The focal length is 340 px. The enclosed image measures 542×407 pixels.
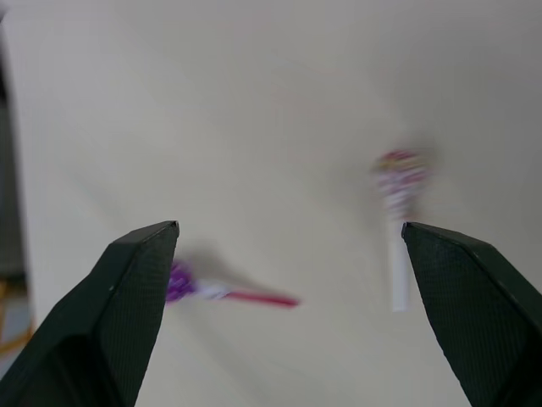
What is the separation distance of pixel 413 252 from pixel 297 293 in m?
0.105

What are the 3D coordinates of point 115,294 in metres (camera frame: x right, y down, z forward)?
(-0.028, 0.016, 0.062)

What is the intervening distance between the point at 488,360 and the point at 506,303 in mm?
13

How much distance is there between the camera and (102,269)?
66mm

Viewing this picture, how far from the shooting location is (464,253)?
0.073 meters

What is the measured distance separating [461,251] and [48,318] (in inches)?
3.29

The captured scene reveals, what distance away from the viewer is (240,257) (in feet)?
0.683

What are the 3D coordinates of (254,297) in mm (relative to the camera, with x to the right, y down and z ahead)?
(-8, 56, 205)

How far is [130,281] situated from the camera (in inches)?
2.66

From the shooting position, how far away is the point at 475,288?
0.069 m

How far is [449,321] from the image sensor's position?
0.078 meters

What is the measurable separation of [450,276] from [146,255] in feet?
0.232

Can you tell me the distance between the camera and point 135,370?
0.233ft

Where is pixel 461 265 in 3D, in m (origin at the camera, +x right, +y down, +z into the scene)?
(0.043, 0.013, 0.074)

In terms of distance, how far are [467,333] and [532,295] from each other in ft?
0.053

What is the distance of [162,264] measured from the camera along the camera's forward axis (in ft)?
0.287

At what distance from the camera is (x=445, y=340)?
0.080m
